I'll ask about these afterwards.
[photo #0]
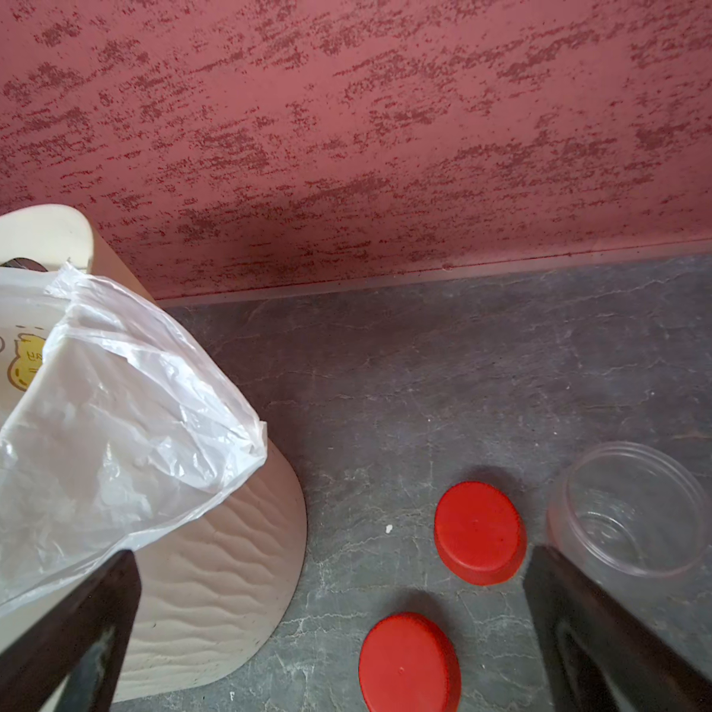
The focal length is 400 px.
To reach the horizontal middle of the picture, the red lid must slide left.
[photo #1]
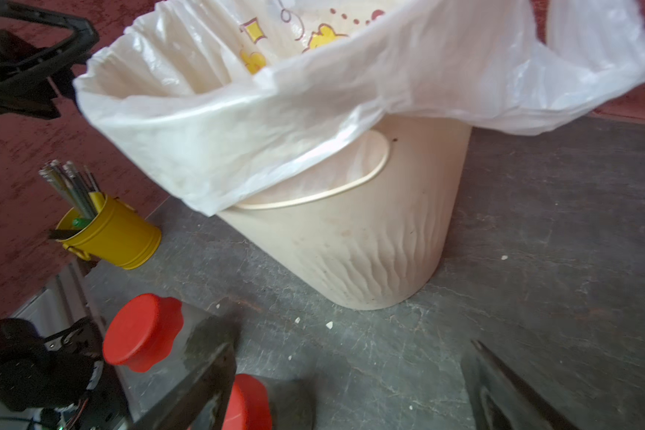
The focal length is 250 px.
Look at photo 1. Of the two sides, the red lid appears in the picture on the left.
